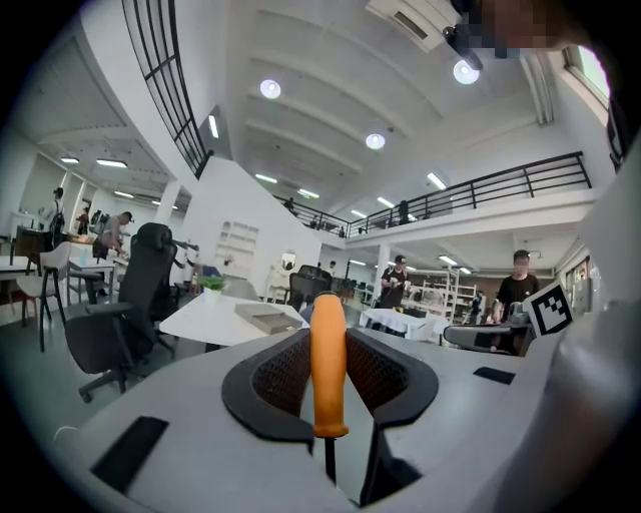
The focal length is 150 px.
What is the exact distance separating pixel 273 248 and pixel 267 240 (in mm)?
271

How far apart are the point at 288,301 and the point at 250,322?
1.37 metres

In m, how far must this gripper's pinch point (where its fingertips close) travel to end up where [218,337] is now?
0.61

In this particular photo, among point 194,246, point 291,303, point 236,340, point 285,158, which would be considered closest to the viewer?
point 236,340

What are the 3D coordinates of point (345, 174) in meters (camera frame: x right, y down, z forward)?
(1.026, -3.950, 6.777)

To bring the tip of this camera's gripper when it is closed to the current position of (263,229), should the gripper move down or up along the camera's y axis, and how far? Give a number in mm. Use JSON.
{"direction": "up", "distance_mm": 767}

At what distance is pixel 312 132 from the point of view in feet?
15.66

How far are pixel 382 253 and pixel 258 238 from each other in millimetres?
3600

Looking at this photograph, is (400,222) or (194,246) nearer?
(194,246)

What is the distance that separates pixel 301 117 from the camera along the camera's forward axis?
164.08 inches

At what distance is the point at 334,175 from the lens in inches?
273.19

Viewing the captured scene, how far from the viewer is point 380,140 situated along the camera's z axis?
3.42 m

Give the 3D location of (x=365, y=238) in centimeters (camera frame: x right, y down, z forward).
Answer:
(150.1, -63.5, 538.7)

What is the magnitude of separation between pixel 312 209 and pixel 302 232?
2259mm

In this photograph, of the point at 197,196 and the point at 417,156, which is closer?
the point at 197,196

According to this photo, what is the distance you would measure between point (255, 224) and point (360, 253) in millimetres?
5215

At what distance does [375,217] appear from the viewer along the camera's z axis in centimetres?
564.4

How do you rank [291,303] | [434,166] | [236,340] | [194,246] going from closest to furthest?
[236,340], [291,303], [194,246], [434,166]

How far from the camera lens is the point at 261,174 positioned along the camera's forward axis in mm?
7334

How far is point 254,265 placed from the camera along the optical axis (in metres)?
3.74

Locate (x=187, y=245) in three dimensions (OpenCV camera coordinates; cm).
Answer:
(-280.9, -21.6, 251.3)

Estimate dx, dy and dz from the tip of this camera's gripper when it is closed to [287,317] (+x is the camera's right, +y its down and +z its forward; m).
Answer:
(-0.220, 0.306, 0.738)

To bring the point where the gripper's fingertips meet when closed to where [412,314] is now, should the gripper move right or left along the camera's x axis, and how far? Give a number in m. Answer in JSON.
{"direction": "right", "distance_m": 1.146}

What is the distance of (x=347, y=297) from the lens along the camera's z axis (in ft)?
22.75

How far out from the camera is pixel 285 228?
418.4 cm

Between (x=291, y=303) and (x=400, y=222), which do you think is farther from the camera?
(x=400, y=222)

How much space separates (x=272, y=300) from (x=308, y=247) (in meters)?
1.81
